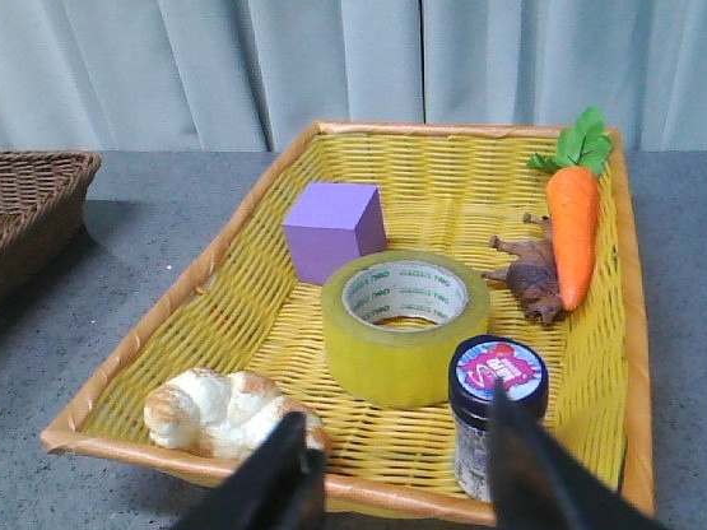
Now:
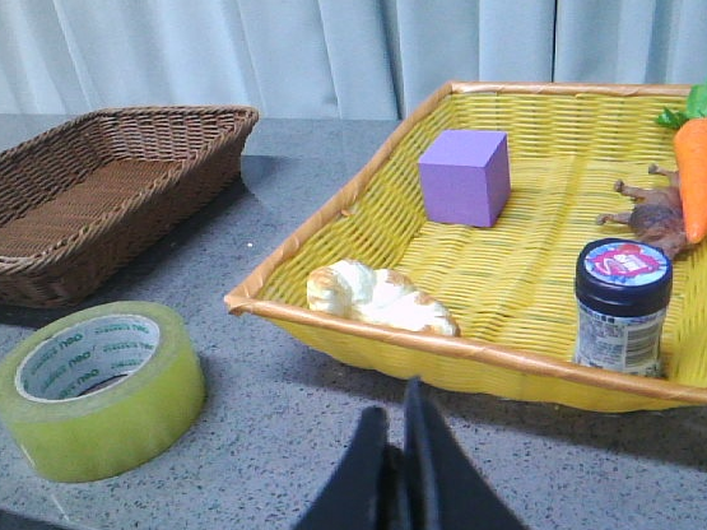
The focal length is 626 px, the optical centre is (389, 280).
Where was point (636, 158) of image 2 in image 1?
[511, 200]
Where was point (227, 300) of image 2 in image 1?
[46, 435]
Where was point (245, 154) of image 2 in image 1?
[90, 200]
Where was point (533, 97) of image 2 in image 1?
[405, 139]
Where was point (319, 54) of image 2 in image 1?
[172, 81]
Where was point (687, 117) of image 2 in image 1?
[557, 165]
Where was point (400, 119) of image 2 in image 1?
[268, 152]
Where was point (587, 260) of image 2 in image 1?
[460, 367]
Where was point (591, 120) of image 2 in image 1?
[465, 162]
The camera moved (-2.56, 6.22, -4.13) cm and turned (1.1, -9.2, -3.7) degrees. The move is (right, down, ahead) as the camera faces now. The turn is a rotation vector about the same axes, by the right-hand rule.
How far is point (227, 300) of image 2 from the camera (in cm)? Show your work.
Match in image 1: (46, 435)
Lens distortion: small
Corrected for the turn = (46, 435) rotated by (-1.1, 9.2, 3.7) degrees = (157, 418)
Shift in y = 418 − 300 = 118 px
Pixels from centre = 418 − 280 = 138 px
Depth = (focal length × move down − pixels from centre × move ahead) ÷ shift = (626 × 6.22 − 138 × (-4.13)) ÷ 118 = (3893.72 − (-569.94)) ÷ 118 = 4463.66 ÷ 118 = 37.8 cm
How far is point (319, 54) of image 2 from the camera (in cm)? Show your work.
Match in image 1: (172, 81)
Lens distortion: small
Corrected for the turn = (172, 81) rotated by (-1.1, 9.2, 3.7) degrees = (292, 92)
Shift in y = 92 − 54 = 38 px
Pixels from centre = 92 − 280 = -188 px
Depth = (focal length × move down − pixels from centre × move ahead) ÷ shift = (626 × 6.22 − (-188) × (-4.13)) ÷ 38 = (3893.72 − 776.44) ÷ 38 = 3117.28 ÷ 38 = 82.0 cm
